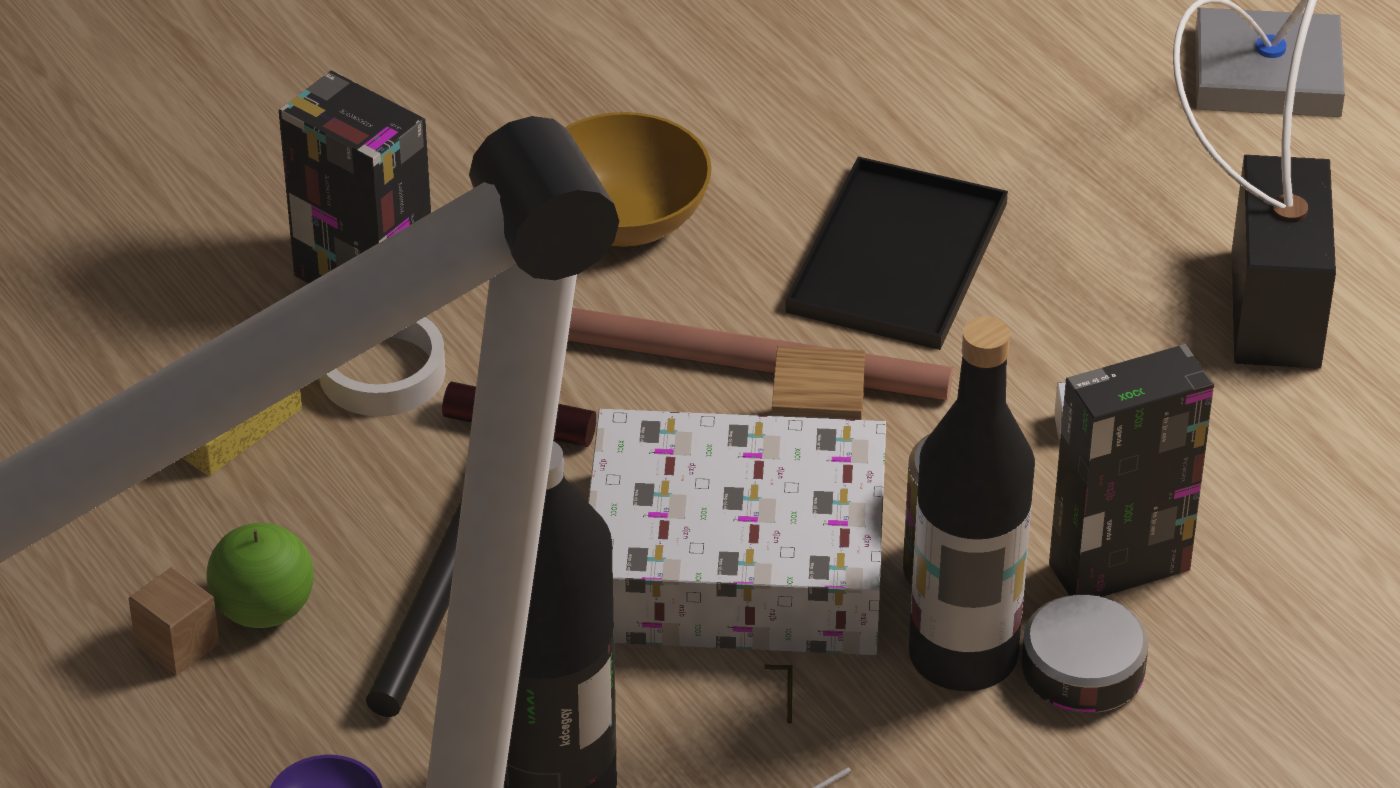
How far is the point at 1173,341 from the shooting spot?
2934 mm

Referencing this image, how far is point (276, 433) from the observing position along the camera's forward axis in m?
2.862

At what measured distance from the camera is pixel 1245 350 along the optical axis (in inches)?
114.33

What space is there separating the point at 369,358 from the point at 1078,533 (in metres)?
0.568

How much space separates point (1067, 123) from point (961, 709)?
631 mm

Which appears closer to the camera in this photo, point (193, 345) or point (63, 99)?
point (193, 345)

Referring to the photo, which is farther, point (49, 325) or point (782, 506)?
point (49, 325)

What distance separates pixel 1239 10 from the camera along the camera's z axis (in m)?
3.072

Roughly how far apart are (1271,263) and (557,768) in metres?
0.682

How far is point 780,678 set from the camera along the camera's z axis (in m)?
2.690

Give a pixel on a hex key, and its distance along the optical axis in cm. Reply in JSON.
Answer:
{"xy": [789, 687], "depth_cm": 268.0}

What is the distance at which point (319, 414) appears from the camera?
2.876 meters

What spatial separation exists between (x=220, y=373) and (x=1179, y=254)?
1154 mm

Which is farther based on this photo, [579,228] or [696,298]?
[696,298]

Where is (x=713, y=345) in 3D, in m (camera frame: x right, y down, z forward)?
(0.010, -0.036, 2.898)

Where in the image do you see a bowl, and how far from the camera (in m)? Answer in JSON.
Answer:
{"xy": [645, 171], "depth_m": 3.056}

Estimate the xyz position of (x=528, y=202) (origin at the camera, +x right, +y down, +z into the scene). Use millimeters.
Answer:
(-89, -99, 2022)

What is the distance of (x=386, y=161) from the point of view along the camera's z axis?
9.337 ft

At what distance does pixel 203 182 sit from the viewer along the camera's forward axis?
120.59 inches
